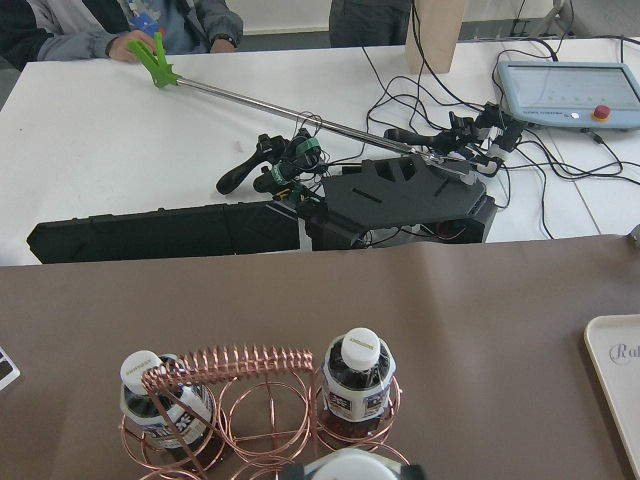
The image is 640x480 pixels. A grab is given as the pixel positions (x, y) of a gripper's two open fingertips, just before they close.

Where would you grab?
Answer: [[116, 406], [188, 347]]

